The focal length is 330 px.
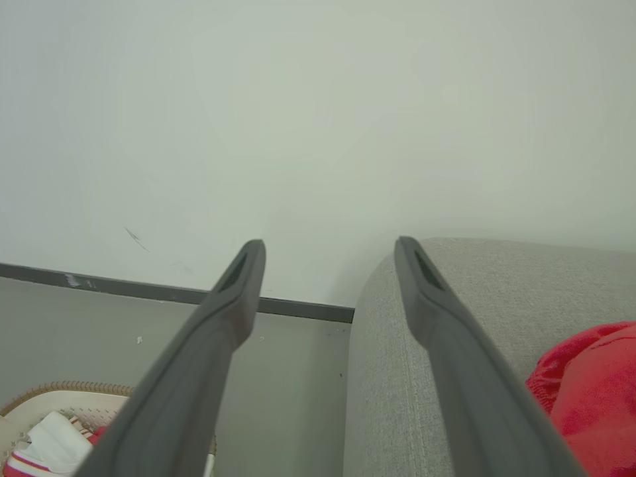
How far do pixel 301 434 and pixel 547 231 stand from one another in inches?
19.78

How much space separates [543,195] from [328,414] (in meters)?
0.481

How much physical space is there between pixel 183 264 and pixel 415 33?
56.1 cm

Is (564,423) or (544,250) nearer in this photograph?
(564,423)

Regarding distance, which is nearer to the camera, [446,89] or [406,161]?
[446,89]

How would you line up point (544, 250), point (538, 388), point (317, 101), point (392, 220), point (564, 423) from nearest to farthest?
1. point (564, 423)
2. point (538, 388)
3. point (544, 250)
4. point (317, 101)
5. point (392, 220)

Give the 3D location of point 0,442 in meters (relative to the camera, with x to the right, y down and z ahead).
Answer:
(-0.385, 0.247, 0.372)

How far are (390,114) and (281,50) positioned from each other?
0.531 feet

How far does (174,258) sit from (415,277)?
2.154 ft

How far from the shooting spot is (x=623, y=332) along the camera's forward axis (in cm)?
17.9

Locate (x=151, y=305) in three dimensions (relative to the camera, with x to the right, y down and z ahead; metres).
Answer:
(-0.369, 0.149, 0.725)

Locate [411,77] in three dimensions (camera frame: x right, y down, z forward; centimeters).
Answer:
(11.8, -20.0, 40.9)

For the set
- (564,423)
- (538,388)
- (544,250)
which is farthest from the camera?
(544,250)

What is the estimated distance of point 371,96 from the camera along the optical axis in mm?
429

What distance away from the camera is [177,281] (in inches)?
27.58

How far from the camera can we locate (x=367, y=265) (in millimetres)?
604

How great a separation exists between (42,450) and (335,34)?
24.57 inches

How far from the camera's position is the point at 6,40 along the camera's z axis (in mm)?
446

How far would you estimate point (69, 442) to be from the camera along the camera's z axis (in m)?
0.395

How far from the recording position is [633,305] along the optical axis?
11.19 inches

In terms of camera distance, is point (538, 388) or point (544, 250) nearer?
point (538, 388)

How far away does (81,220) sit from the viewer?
63.4 centimetres

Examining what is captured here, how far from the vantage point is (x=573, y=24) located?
35.0 cm
